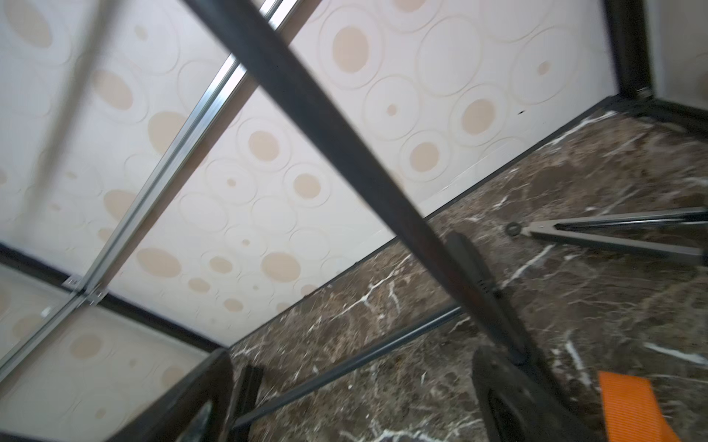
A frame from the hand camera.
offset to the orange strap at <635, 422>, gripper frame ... 7.5 inches right / 4.0 inches down / 1.2 inches forward
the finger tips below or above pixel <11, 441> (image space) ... above
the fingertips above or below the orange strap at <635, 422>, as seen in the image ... above
